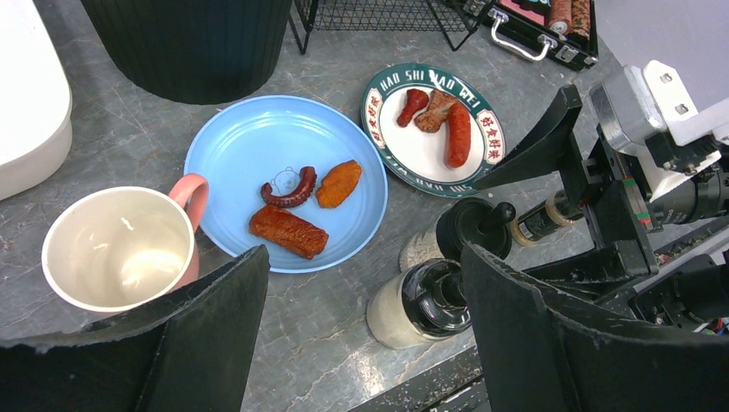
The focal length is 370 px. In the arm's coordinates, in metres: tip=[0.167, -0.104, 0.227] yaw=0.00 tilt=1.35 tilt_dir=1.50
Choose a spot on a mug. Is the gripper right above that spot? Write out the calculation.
Mug: pixel (119, 257)
Where the gripper would land: (296, 331)
Error right in the image ≈ -0.146 m
Error up in the image ≈ 0.045 m
Image right, in the arm's axes = (cos(yaw), sin(yaw)) = (cos(0.00), sin(0.00)) = (1.000, 0.000)
Image up, in the arm's axes = (-sin(yaw), cos(yaw)) = (0.000, 1.000)
Move = error right × image right + error up × image up = -0.146 × (1.000, 0.000) + 0.045 × (0.000, 1.000) = (-0.146, 0.045) m
Goal = tip + move = (0.167, -0.104) + (-0.146, 0.045) = (0.021, -0.059) m
Length of the move = √((-0.146)² + 0.045²) = 0.153 m
Lined up (within 0.02 m)? 0.153 ≥ 0.02, so no
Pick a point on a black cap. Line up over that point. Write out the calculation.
Black cap: pixel (469, 215)
Where the gripper would land: (296, 331)
Error right in the image ≈ 0.123 m
Error up in the image ≈ 0.083 m
Image right, in the arm's axes = (cos(yaw), sin(yaw)) = (cos(0.00), sin(0.00)) = (1.000, 0.000)
Image up, in the arm's axes = (-sin(yaw), cos(yaw)) = (0.000, 1.000)
Move = error right × image right + error up × image up = 0.123 × (1.000, 0.000) + 0.083 × (0.000, 1.000) = (0.123, 0.083) m
Goal = tip + move = (0.167, -0.104) + (0.123, 0.083) = (0.290, -0.021) m
Length of the move = √(0.123² + 0.083²) = 0.148 m
Lined up already (within 0.02 m)? 0.148 ≥ 0.02, so no
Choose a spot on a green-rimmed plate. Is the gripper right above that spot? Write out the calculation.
Green-rimmed plate: pixel (411, 149)
Where the gripper would land: (296, 331)
Error right in the image ≈ 0.121 m
Error up in the image ≈ 0.219 m
Image right, in the arm's axes = (cos(yaw), sin(yaw)) = (cos(0.00), sin(0.00)) = (1.000, 0.000)
Image up, in the arm's axes = (-sin(yaw), cos(yaw)) = (0.000, 1.000)
Move = error right × image right + error up × image up = 0.121 × (1.000, 0.000) + 0.219 × (0.000, 1.000) = (0.121, 0.219) m
Goal = tip + move = (0.167, -0.104) + (0.121, 0.219) = (0.288, 0.115) m
Length of the move = √(0.121² + 0.219²) = 0.250 m
Lined up (within 0.02 m)? 0.250 ≥ 0.02, so no
